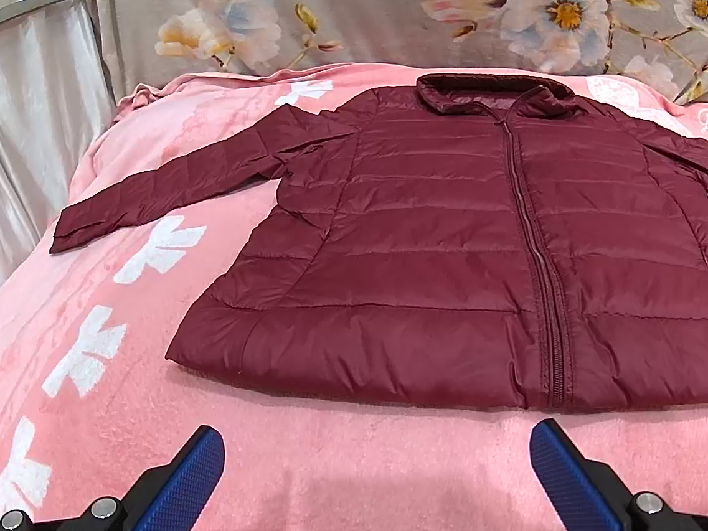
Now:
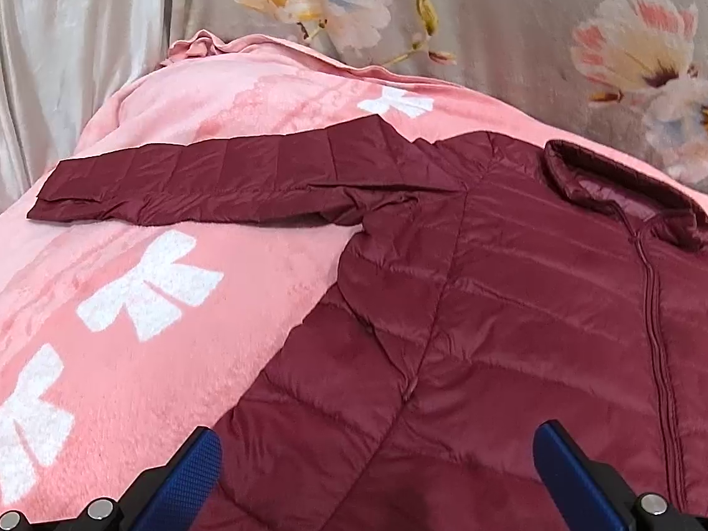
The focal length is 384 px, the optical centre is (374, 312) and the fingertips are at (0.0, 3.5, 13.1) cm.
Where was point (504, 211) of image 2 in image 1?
[387, 134]
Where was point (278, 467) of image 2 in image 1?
[253, 284]
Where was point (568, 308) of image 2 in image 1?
[434, 171]
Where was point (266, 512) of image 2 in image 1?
[248, 304]
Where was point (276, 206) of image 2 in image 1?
[231, 179]
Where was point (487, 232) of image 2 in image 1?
[374, 149]
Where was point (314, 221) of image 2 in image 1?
[259, 181]
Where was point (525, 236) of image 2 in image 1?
[403, 143]
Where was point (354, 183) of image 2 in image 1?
[279, 150]
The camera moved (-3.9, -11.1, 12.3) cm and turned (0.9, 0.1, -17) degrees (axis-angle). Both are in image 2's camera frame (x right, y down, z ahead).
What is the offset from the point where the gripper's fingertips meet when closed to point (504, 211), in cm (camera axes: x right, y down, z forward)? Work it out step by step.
Same point in image 1: (387, 134)
Lens distortion: small
With the camera's turn undone = (387, 134) rotated by (-0.9, -0.1, 17) degrees = (436, 153)
Shift in x = 436 − 504 = -68 px
Pixels from centre = 436 − 374 = 62 px
Depth = (focal length × move right − pixels from centre × move ahead) ÷ shift = (384 × (-3.9) − 62 × 12.3) ÷ (-68) = (-1497.6 − 762.6) ÷ (-68) = -2260.2 ÷ (-68) = 33.2 cm
Right of the camera ≈ 11.9 cm
Down from the camera ≈ -9.3 cm
Offset = (right, down, depth) − fingertips = (11.9, -9.3, 33.2) − (0.0, 3.5, 13.1) = (11.9, -12.8, 20.1) cm
Would closing now pinch that exact spot? no
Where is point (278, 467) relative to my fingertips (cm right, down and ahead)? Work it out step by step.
Same point in image 1: (253, 284)
Lens distortion: too large to triangulate
Depth ≈ 15.7 cm
Right of the camera ≈ -4.3 cm
Down from the camera ≈ 6.9 cm
Offset = (right, down, depth) − fingertips = (-4.3, 6.9, 15.7) − (0.0, 3.5, 13.1) = (-4.3, 3.4, 2.6) cm
Would closing now pinch that exact spot? no
